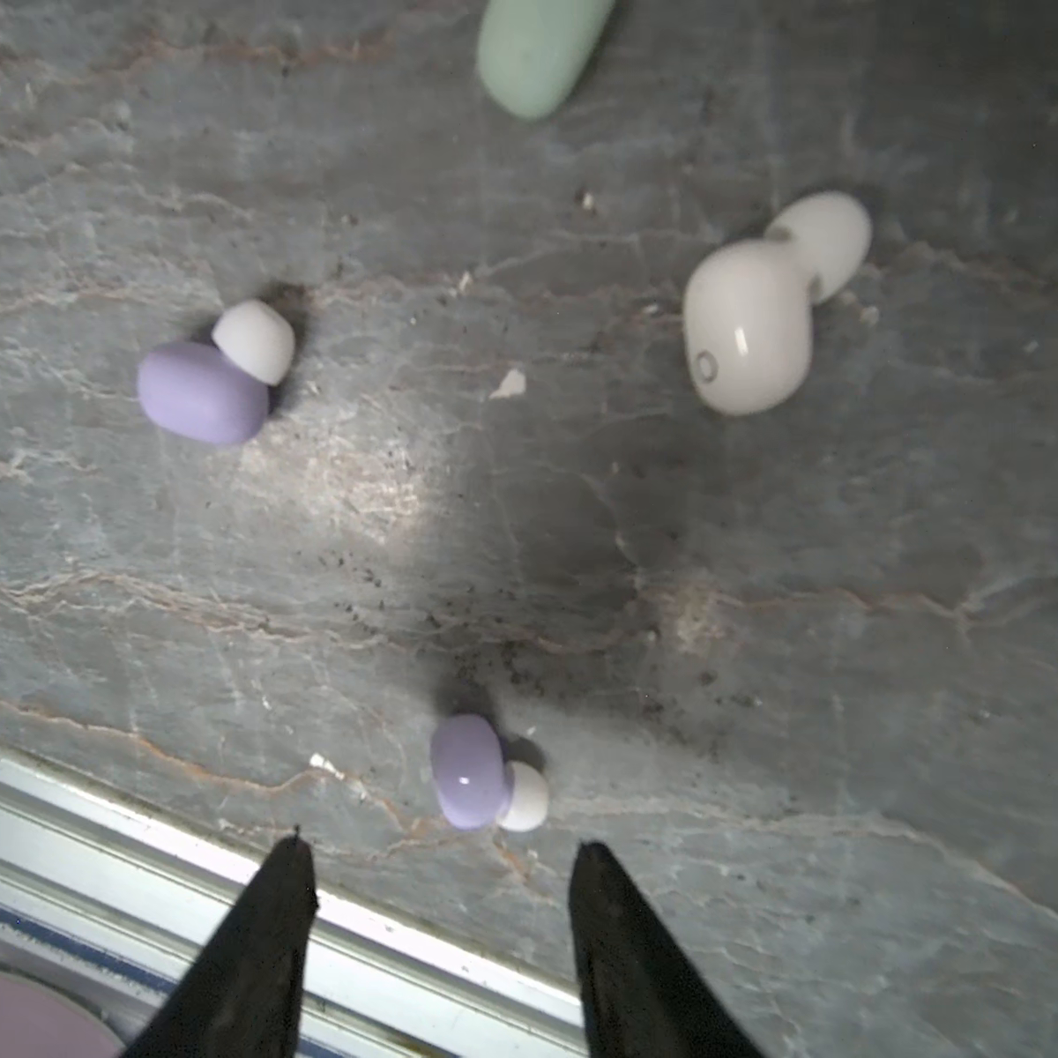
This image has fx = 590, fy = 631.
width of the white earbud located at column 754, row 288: 16mm
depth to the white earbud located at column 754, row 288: 78mm
